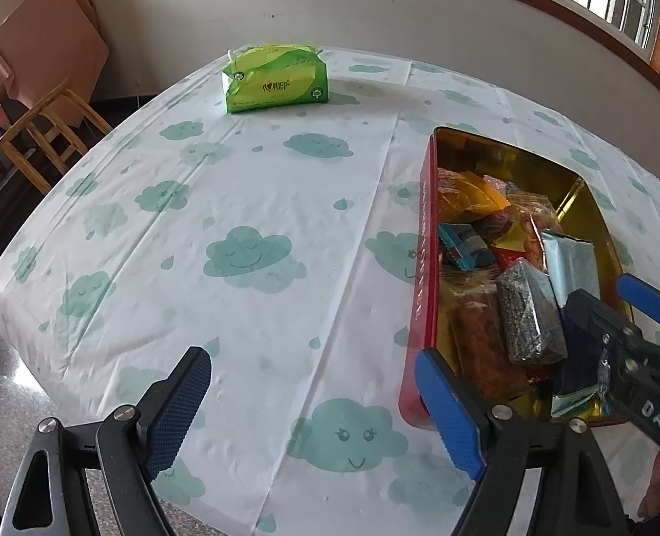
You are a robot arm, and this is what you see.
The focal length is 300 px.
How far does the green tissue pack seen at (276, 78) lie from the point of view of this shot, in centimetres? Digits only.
31.3
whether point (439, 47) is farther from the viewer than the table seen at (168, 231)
Yes.
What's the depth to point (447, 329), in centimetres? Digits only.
18.5
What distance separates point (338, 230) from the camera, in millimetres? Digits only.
231
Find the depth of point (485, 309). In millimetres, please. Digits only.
174
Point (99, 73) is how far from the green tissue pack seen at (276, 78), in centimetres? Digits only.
195.7
